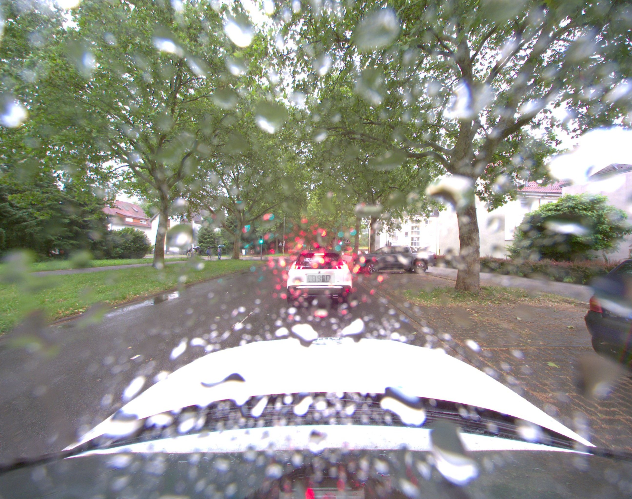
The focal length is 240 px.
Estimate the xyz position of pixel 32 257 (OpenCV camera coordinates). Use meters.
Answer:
(-24.57, 0.78, 20.17)

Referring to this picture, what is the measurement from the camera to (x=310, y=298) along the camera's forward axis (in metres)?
6.01

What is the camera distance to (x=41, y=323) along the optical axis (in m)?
4.76

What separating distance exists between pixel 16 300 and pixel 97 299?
1.63 m

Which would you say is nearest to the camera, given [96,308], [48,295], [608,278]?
[608,278]

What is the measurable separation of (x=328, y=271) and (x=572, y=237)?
14168 millimetres

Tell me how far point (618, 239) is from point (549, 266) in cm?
494

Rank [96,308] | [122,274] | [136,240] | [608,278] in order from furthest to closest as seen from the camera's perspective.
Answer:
[136,240]
[122,274]
[96,308]
[608,278]

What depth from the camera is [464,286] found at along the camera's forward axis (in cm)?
731

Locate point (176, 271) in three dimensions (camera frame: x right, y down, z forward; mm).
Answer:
(-8279, 1340, 13583)

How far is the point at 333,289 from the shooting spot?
240 inches

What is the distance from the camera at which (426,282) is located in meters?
11.2

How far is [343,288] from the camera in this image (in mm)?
6090

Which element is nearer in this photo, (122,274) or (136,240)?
(122,274)

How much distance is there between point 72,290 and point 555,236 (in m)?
22.5

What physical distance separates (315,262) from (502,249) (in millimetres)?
23437

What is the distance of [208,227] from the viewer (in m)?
49.3

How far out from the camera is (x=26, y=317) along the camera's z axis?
15.5 feet

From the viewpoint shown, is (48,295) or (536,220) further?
(536,220)

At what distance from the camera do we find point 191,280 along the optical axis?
1065 centimetres

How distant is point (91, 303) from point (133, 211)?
71.3 m

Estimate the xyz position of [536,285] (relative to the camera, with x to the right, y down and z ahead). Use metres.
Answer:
(8.52, 1.47, 9.31)
